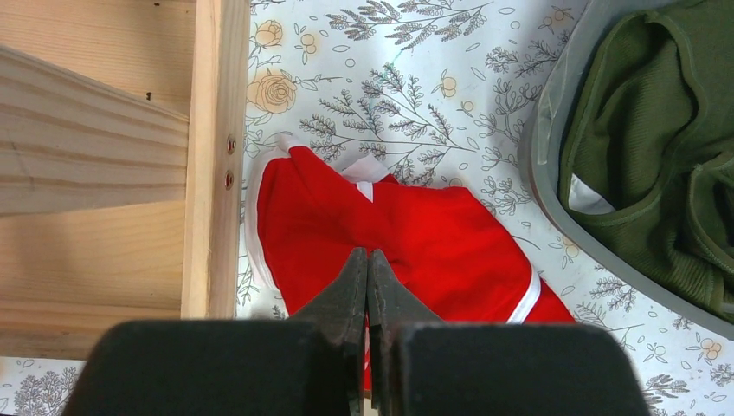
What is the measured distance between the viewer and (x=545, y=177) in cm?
20.3

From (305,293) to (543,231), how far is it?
174 mm

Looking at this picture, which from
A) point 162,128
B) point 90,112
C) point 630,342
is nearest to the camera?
point 90,112

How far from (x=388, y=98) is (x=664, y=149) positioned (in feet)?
0.616

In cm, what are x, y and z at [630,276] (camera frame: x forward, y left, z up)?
(21.0, -14.7, -3.6)

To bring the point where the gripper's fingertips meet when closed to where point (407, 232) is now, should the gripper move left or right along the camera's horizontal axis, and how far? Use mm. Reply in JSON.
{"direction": "right", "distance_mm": 23}

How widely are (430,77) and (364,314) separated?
21.1cm

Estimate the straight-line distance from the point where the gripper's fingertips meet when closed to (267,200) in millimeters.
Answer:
106

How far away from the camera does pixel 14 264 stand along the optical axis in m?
0.252

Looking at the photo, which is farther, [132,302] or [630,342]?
[630,342]

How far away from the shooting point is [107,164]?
14.2 centimetres

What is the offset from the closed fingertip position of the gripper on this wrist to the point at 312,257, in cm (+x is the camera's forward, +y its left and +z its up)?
(6.3, 3.2, -0.8)

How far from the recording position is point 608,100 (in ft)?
0.831

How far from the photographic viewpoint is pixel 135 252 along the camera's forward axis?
0.254m

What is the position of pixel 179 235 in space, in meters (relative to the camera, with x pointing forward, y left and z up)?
(0.253, 0.129, -0.015)

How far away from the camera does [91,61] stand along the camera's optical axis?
24.3cm

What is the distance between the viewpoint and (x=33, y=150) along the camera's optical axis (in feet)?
0.357

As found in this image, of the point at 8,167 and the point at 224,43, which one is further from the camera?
the point at 224,43

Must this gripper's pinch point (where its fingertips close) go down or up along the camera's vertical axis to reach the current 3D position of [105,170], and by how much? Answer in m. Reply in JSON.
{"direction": "up", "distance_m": 0.033}

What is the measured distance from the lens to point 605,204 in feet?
0.857

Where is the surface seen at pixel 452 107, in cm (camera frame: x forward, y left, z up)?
(26.0, -5.7, 7.3)

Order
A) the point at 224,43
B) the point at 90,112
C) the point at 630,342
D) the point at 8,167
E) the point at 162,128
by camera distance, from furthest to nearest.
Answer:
1. the point at 630,342
2. the point at 224,43
3. the point at 162,128
4. the point at 90,112
5. the point at 8,167

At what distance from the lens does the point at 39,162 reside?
0.365ft

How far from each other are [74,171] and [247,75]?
0.150m

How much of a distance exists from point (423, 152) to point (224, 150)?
130 mm

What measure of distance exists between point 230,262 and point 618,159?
26.7 centimetres

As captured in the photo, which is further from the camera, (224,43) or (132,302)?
(132,302)
